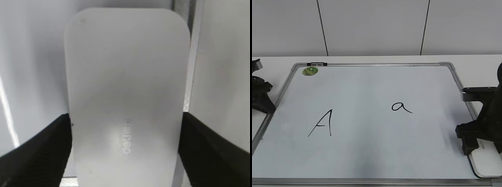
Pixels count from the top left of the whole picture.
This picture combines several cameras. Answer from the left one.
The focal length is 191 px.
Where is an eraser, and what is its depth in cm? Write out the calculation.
Position in the image: (125, 89)
Opposite edges: (68, 97), (183, 97)
Apparent size = 183 − 68 = 115 px
Real size ≈ 6.3 cm
Depth = focal length × real size / apparent size = 191 × 6.3 / 115 = 10.5 cm
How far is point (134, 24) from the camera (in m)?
0.094
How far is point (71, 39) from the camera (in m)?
0.093
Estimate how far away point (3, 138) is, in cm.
16.0
